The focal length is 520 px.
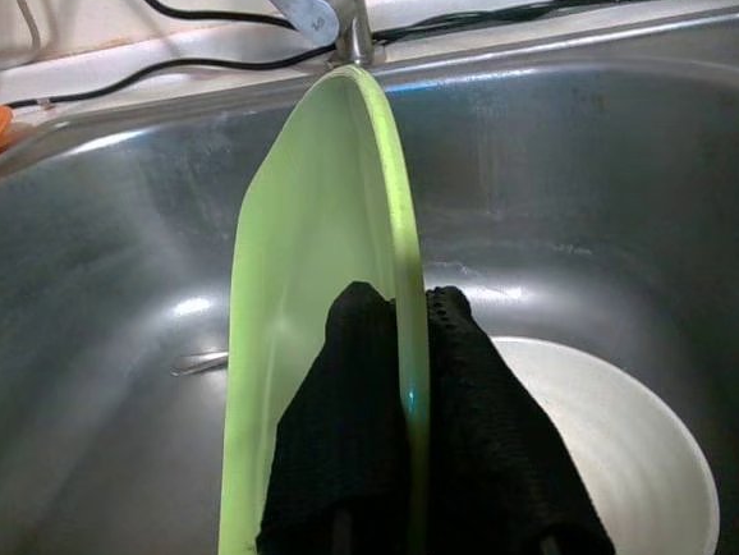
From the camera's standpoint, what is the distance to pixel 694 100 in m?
0.266

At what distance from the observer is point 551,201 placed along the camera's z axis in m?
0.347

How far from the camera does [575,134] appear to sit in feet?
1.039

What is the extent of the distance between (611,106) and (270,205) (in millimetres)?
215

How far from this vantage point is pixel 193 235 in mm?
413

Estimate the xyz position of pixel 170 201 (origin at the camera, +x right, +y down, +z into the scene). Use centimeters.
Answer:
(-15.6, -6.0, 39.7)

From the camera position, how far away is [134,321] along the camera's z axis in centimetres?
42.0

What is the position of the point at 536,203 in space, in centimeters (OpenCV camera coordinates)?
(11.6, -5.1, 35.3)

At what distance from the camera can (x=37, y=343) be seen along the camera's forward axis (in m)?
0.362

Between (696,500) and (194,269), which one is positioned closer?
(696,500)

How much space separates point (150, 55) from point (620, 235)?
42.3 cm

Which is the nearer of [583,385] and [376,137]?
[376,137]

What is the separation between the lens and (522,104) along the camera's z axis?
323mm

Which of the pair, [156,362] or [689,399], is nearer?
[689,399]

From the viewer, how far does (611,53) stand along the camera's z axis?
30.1 cm

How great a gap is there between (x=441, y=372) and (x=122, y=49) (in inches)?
20.21

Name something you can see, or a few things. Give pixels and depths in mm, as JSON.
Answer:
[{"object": "white bowl", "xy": [619, 427], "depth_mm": 268}]

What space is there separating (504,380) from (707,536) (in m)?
0.214
